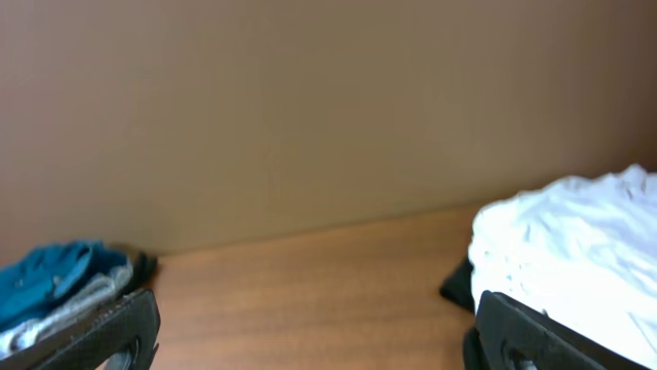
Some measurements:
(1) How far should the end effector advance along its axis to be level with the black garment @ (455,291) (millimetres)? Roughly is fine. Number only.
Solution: 267
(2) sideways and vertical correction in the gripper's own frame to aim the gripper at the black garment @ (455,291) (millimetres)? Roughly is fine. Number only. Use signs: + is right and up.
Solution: 168, -237
